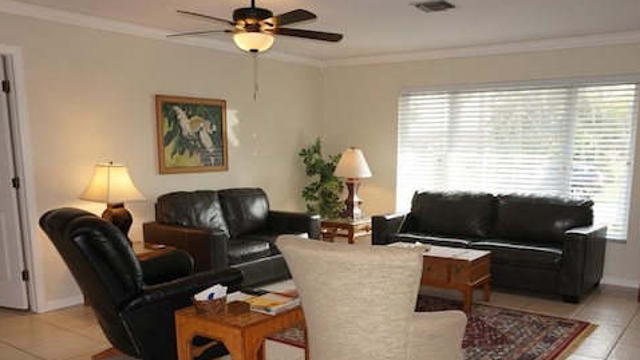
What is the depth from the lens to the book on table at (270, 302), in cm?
318.6
